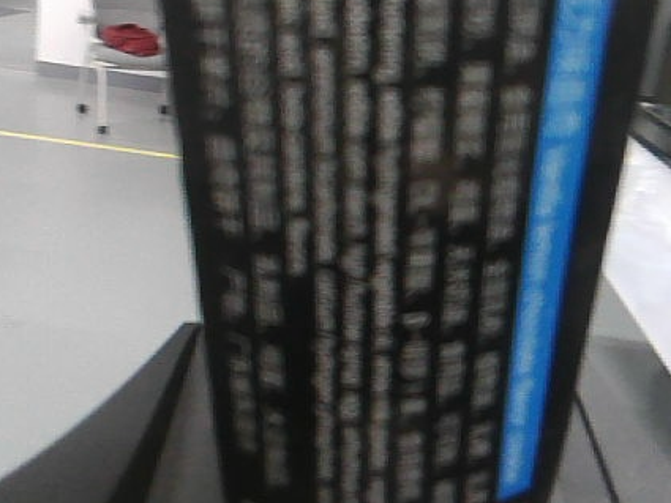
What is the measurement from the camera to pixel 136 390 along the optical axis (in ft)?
0.308

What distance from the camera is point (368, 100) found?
0.195 feet

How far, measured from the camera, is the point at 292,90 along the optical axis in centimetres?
6.0

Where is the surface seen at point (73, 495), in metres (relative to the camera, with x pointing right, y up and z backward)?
(-0.023, -0.022, -0.075)

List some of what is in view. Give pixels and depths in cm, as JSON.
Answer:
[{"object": "black pack", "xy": [395, 137], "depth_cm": 6.0}]

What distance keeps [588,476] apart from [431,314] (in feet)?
0.115

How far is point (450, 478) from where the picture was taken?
74mm

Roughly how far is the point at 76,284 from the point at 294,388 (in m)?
2.806

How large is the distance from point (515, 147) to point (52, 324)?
258.4 centimetres

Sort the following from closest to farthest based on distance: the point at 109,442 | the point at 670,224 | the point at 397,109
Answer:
the point at 397,109 < the point at 109,442 < the point at 670,224

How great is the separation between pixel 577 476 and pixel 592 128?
0.044 m

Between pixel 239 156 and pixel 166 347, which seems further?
pixel 166 347

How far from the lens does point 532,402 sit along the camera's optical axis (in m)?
0.071

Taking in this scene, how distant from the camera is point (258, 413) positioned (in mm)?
74

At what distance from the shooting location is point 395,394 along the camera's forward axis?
0.070 metres

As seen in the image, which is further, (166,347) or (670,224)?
(670,224)

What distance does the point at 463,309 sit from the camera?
66 millimetres

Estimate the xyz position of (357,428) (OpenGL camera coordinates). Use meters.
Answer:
(0.002, -0.016, -0.072)
